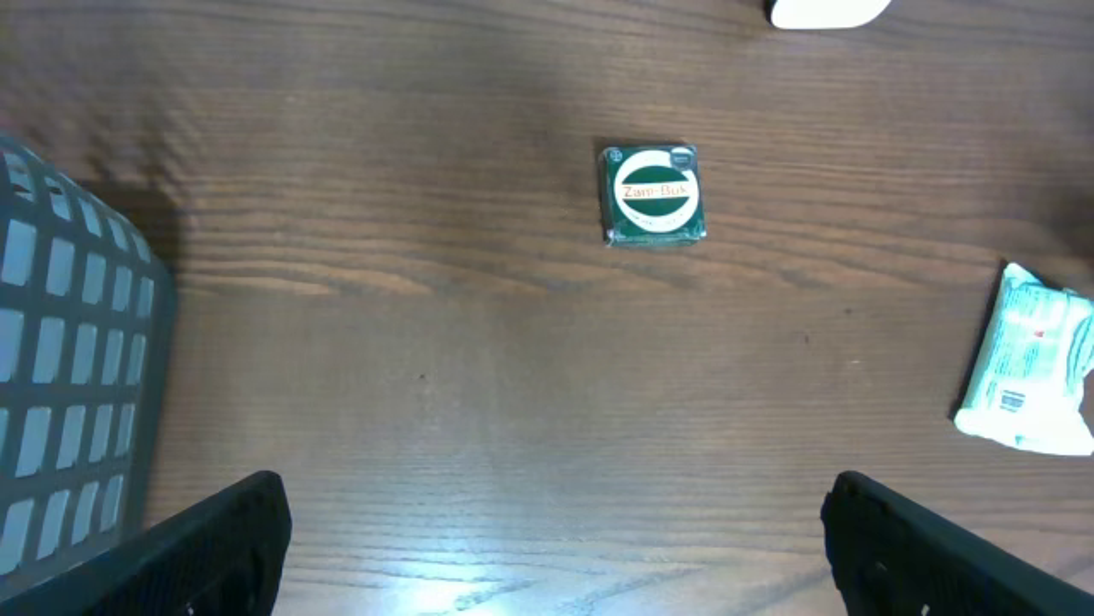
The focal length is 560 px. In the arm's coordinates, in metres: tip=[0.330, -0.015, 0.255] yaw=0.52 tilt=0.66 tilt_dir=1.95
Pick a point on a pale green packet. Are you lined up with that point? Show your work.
Pale green packet: pixel (1023, 396)
Spot straight below the gripper: (503, 441)
Offset right in the picture: about 0.343 m
Offset up in the picture: about 0.032 m
Picture right, in the arm's axes = (cos(yaw), sin(yaw)) = (cos(0.52), sin(0.52)) = (0.868, 0.497)
Picture up, in the arm's axes = (-sin(yaw), cos(yaw)) = (-0.497, 0.868)
Move = offset right * picture right + offset up * picture up = 0.343 * (0.868, 0.497) + 0.032 * (-0.497, 0.868) = (0.282, 0.198) m
Target = tip + move = (0.330, -0.015) + (0.282, 0.198) = (0.612, 0.183) m
Length of the move = sqrt(0.282^2 + 0.198^2) = 0.345 m
Lined up (within 0.02 m)? 0.345 >= 0.02, so no
